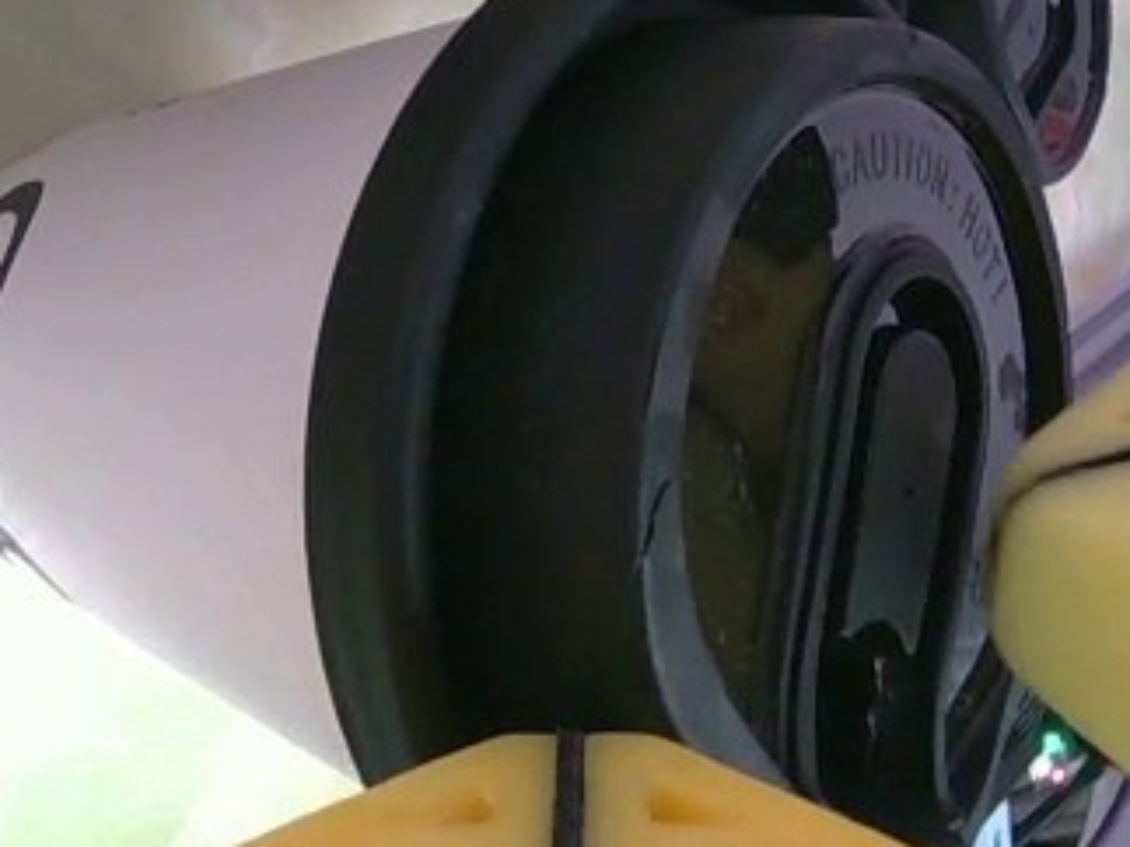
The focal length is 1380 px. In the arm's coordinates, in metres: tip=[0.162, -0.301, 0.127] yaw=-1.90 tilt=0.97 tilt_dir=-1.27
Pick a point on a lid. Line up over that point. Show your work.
Lid: pixel (690, 355)
Where the gripper would land: (195, 615)
Gap right in the picture: about 0.001 m
Gap up in the picture: about 0.026 m
Picture right, in the arm's axes = (cos(yaw), sin(yaw)) = (cos(-1.90), sin(-1.90)) = (-0.323, -0.946)
Picture up, in the arm's axes = (-sin(yaw), cos(yaw)) = (0.946, -0.323)
Move = gap right * picture right + gap up * picture up = 0.001 * (-0.323, -0.946) + 0.026 * (0.946, -0.323) = (0.024, -0.009) m
New position = tip + move = (0.162, -0.301) + (0.024, -0.009) = (0.186, -0.310) m
Length of the move = sqrt(0.024^2 + (-0.009)^2) = 0.026 m
Lined up already (within 0.02 m)? 0.026 >= 0.02, so no
